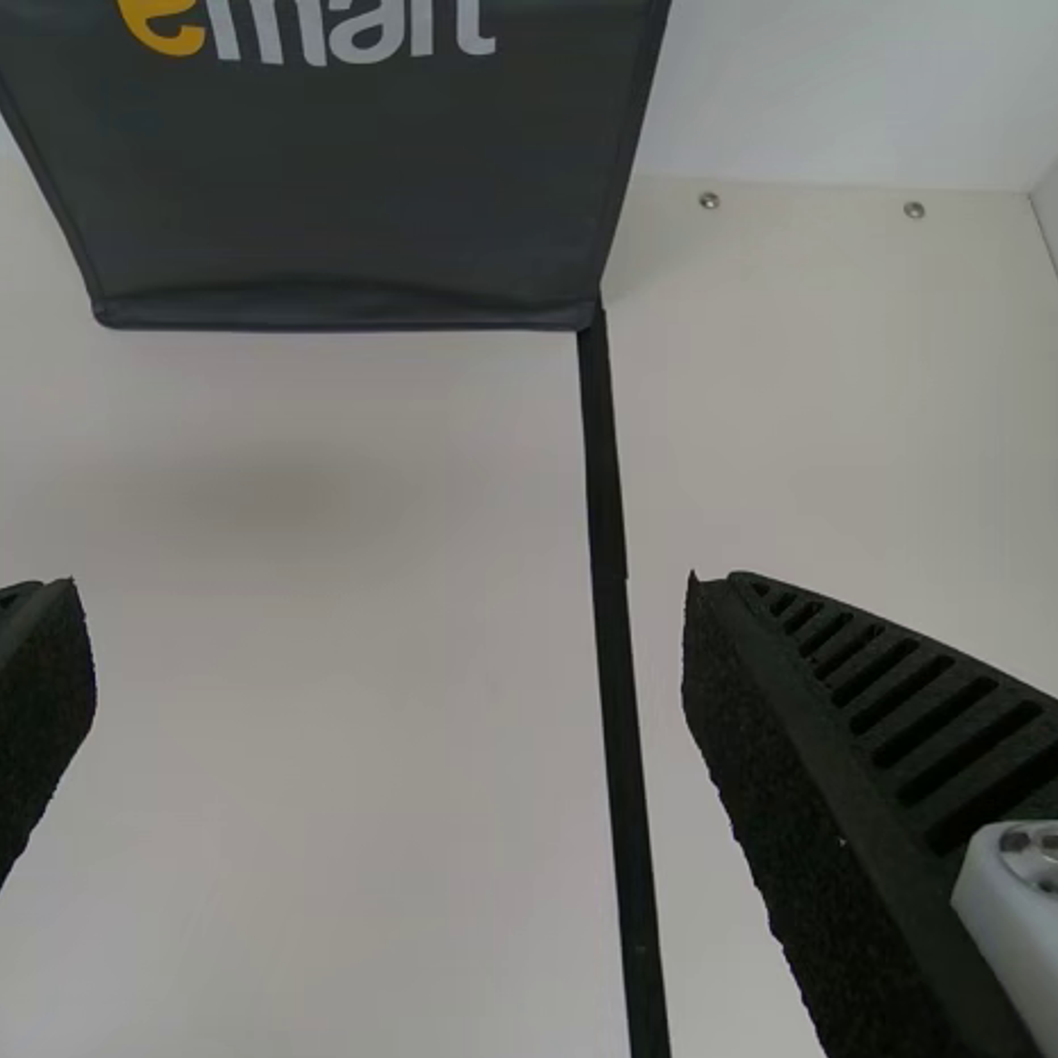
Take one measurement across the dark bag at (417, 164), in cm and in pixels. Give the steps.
True span ≈ 28.9 cm
Opposite edges: (30, 164), (630, 164)
Apparent span = 630 − 30 = 600 px
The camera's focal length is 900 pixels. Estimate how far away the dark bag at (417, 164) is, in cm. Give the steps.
Depth = focal length × true span ÷ apparent span = 900 × 28.9 ÷ 600 = 43.4 cm
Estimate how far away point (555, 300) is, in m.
0.522
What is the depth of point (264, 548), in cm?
47.0
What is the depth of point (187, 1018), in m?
0.376
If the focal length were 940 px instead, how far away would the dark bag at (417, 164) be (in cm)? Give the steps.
Depth = focal length × true span ÷ apparent span = 940 × 28.9 ÷ 600 = 45.3 cm
